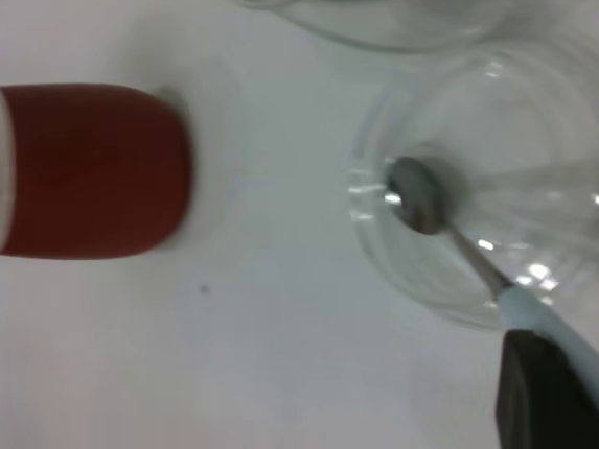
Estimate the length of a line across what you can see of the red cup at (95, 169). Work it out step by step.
True size ≈ 8.8 cm
Edge pixels: (95, 85), (95, 258)
Size in the image = 258 - 85 = 173 px
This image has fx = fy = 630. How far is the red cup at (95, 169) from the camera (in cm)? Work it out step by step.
Depth = focal length · true size / size in the image = 630 · 8.8 / 173 = 32.0 cm
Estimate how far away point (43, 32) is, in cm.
51.4
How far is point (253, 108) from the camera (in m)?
0.290
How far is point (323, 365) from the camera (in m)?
0.256
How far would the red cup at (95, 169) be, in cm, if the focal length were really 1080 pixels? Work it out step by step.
Depth = focal length · true size / size in the image = 1080 · 8.8 / 173 = 54.9 cm
